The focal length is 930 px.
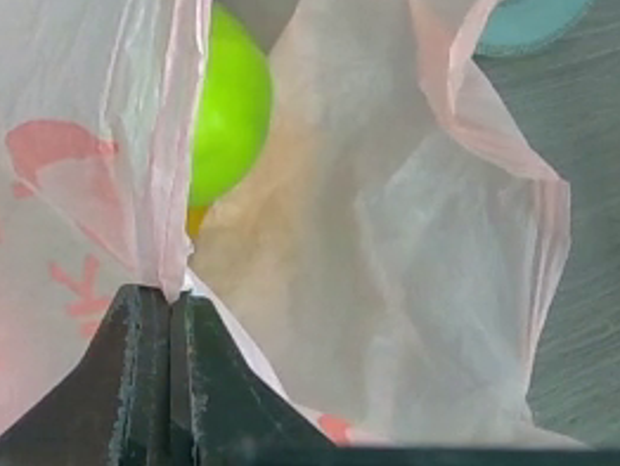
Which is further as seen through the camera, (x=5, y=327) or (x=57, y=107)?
(x=5, y=327)

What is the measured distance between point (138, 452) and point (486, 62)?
0.455 metres

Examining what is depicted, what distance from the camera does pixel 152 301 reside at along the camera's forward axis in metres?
0.137

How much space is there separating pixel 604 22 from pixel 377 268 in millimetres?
319

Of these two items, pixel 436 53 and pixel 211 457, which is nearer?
pixel 211 457

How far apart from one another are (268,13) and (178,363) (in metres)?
0.251

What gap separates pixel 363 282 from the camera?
326 millimetres

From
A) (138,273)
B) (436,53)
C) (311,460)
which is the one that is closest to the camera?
(311,460)

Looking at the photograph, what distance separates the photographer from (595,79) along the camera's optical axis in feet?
1.842

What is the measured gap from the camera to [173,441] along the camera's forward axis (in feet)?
0.296

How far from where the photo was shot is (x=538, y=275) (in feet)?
1.081

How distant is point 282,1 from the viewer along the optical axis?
338mm

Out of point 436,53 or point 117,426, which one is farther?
point 436,53

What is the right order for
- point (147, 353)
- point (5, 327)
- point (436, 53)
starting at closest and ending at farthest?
point (147, 353) < point (5, 327) < point (436, 53)

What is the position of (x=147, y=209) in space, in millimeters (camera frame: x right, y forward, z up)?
(-25, 141, 4)

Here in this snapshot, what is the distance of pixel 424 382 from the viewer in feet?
1.047

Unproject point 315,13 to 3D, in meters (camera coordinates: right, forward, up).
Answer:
(0.002, 0.332, 0.079)

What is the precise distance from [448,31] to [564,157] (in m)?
0.254

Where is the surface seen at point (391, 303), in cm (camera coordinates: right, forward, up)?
(2.7, 32.4, -2.4)

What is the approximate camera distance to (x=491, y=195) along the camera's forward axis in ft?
1.091

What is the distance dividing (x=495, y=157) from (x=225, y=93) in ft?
0.315

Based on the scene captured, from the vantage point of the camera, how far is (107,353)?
0.113 metres
